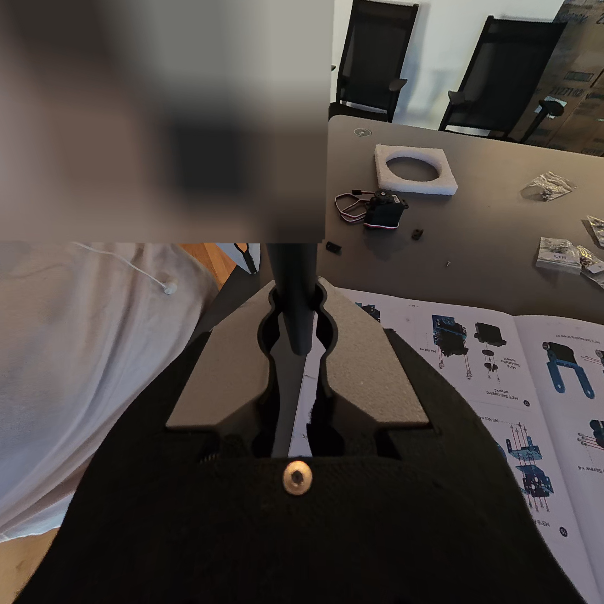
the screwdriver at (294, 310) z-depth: 4.4 inches
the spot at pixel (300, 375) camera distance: 9.3 inches
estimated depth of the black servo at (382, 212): 12.7 inches
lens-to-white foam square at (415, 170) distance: 16.9 inches
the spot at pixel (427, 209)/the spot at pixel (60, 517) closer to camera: the spot at pixel (60, 517)
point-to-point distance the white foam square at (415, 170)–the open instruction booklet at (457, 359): 13.3 inches
